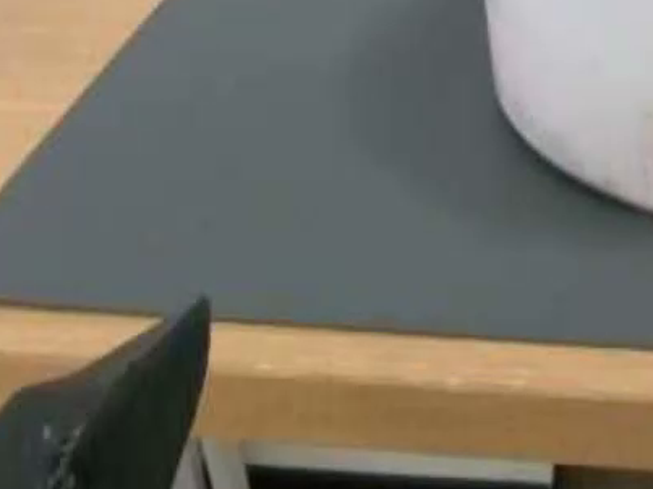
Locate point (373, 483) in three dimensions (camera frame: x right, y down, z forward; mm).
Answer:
(76, 279, 1213)

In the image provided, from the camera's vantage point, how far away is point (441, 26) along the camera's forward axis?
1.374 feet

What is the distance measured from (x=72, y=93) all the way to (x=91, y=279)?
13.4 cm

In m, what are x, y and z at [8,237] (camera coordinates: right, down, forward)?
(-0.117, -0.001, 0.317)

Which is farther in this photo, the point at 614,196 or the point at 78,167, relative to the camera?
the point at 78,167

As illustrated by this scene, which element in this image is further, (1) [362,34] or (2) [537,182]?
(1) [362,34]

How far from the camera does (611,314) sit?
24.8 centimetres

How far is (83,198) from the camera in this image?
332mm

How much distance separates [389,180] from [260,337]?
3.29 inches

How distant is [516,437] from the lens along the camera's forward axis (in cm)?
24.1

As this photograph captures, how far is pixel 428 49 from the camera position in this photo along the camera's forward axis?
0.40 m

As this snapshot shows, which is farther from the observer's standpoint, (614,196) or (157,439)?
(614,196)

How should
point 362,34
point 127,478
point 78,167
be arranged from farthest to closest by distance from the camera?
1. point 362,34
2. point 78,167
3. point 127,478

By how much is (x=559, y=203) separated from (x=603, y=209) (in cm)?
1.7

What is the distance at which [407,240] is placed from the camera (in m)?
0.29

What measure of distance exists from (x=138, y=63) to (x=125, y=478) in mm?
332

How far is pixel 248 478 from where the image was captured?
125.6 centimetres

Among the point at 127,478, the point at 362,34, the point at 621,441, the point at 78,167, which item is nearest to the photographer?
the point at 127,478

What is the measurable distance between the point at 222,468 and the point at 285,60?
0.82 metres

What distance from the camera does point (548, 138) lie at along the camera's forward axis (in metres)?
0.30

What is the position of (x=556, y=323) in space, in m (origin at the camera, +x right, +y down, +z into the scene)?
(0.076, 0.019, 0.250)

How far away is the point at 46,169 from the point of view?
35.1 centimetres
